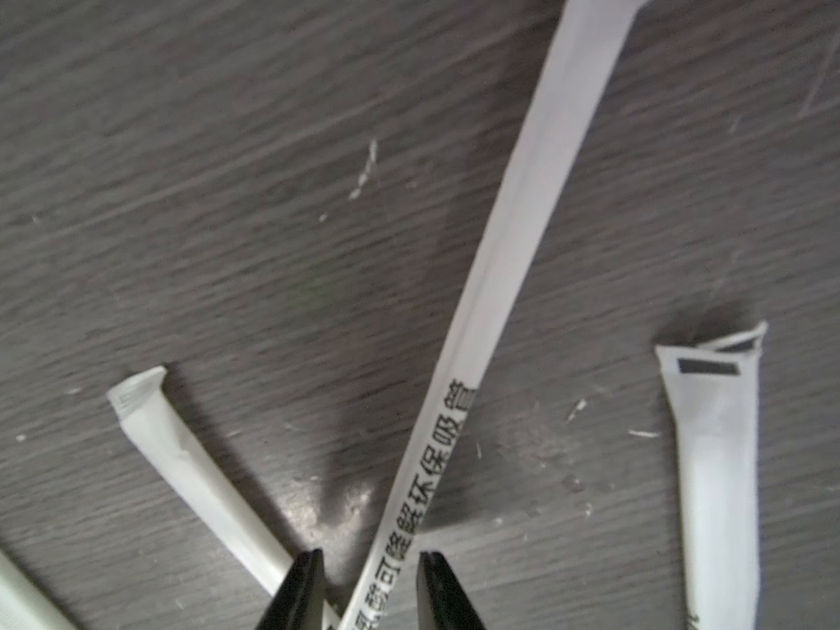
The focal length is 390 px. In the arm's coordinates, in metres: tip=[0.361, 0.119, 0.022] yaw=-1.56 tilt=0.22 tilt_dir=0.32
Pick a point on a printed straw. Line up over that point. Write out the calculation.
Printed straw: at (450, 420)
Going straight down, the gripper lands at: (389, 535)
Error right in the picture ≈ 0.015 m
Error up in the picture ≈ 0.032 m
Picture right, in the arm's axes = (cos(yaw), sin(yaw)) = (cos(-1.56), sin(-1.56)) = (0.011, -1.000)
Picture up, in the arm's axes = (-sin(yaw), cos(yaw)) = (1.000, 0.011)
Move = error right × picture right + error up × picture up = 0.015 × (0.011, -1.000) + 0.032 × (1.000, 0.011) = (0.032, -0.015) m
New position = tip + move = (0.361, 0.119) + (0.032, -0.015) = (0.393, 0.104) m
Length of the move = √(0.032² + (-0.015)²) = 0.035 m
Already lined up (within 0.02 m)? 0.035 ≥ 0.02, so no
